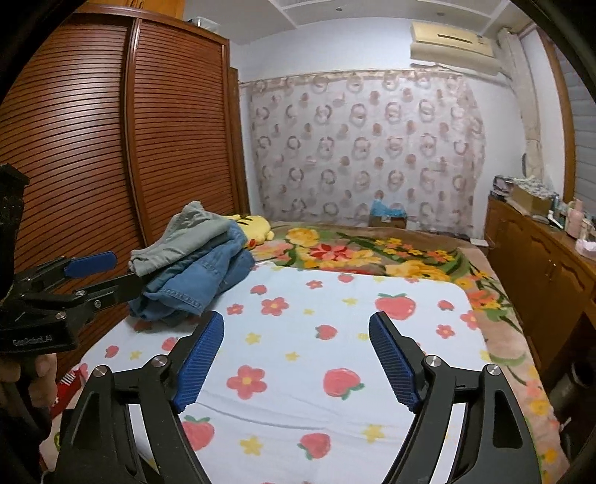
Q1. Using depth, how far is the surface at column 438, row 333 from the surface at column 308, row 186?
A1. 202.7 cm

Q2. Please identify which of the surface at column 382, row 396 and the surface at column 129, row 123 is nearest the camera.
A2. the surface at column 382, row 396

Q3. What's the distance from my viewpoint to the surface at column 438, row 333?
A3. 33.5 cm

